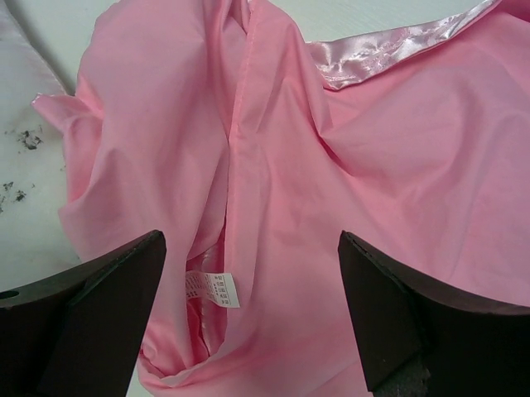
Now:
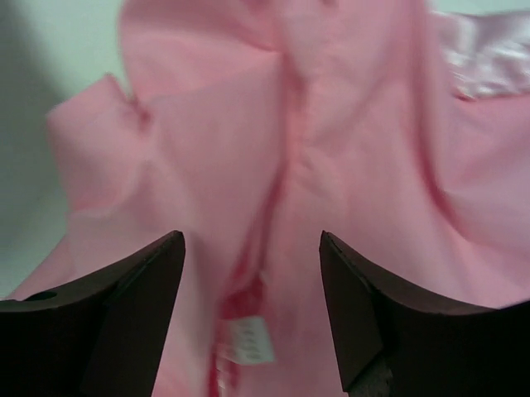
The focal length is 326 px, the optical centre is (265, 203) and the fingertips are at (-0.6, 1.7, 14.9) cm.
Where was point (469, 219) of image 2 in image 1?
[348, 158]
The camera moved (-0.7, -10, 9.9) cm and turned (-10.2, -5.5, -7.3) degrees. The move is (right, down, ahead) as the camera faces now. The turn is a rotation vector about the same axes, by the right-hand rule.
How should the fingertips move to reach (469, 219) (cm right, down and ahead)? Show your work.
Same point in image 1: (348, 158)
Lens distortion: small
With the camera's turn undone = (348, 158) rotated by (10.2, 5.5, 7.3) degrees = (396, 108)
Shift in y = 108 − 219 = -111 px
Pixels from centre = 108 − 203 = -95 px
Depth = (focal length × move down − pixels from centre × move ahead) ÷ shift = (326 × (-10) − (-95) × 9.9) ÷ (-111) = (-3260 − (-940.5)) ÷ (-111) = -2319.5 ÷ (-111) = 20.9 cm
Right of the camera ≈ 13.3 cm
Down from the camera ≈ 1.0 cm
From the fingertips = (right, down, depth) − fingertips = (13.3, 1.0, 20.9) − (-0.6, 1.7, 14.9) = (13.9, -0.7, 6.0) cm
Would the fingertips close on that exact spot? no
